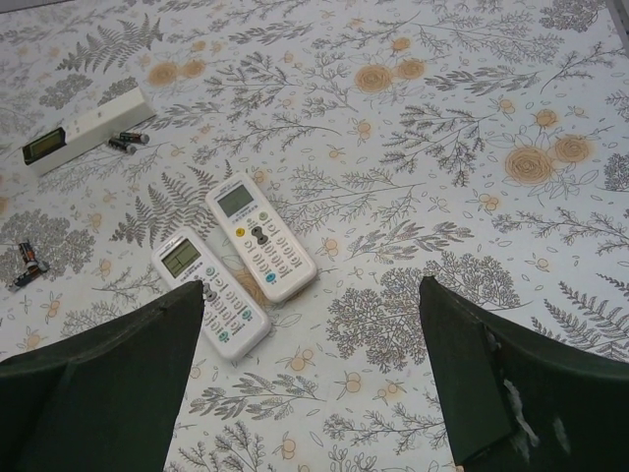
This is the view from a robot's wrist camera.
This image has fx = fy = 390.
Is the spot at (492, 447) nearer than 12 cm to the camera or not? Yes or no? yes
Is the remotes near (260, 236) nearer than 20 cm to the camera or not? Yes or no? no
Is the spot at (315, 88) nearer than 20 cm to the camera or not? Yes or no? no
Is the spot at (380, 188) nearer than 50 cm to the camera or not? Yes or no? yes
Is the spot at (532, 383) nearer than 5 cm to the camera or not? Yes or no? no
